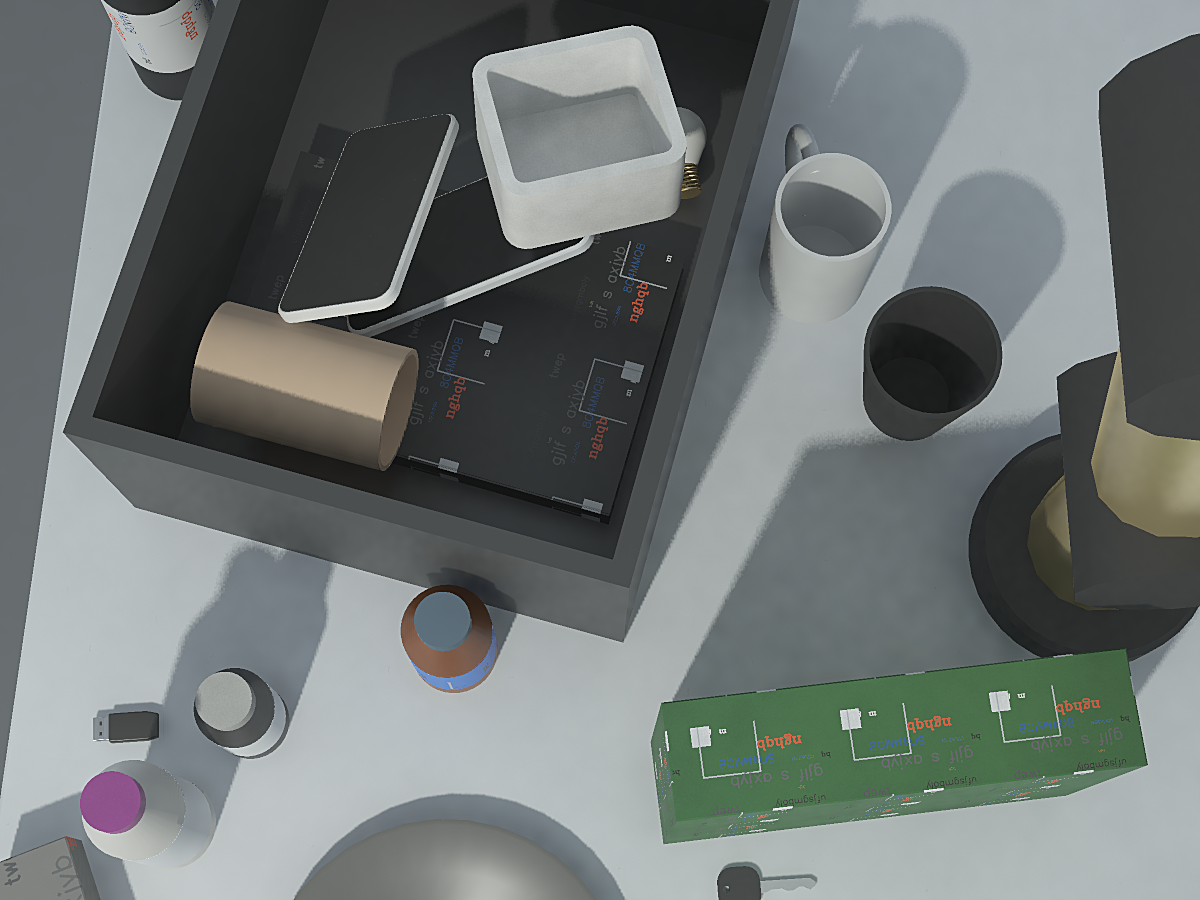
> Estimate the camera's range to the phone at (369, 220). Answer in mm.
1113mm
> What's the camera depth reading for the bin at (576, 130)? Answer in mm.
1142mm
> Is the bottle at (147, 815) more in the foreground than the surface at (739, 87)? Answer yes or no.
yes
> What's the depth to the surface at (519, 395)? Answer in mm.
1180mm
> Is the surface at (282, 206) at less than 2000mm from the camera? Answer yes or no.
yes
